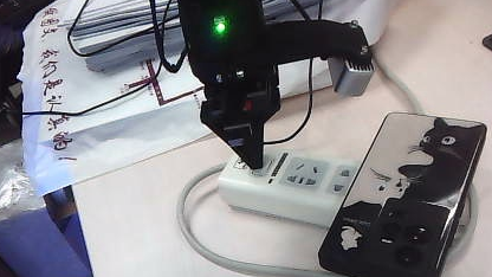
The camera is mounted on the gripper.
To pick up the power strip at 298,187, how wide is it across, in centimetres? 5.9 cm
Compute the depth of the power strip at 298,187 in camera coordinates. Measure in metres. 0.444 m
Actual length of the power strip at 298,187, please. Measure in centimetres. 11.1 cm
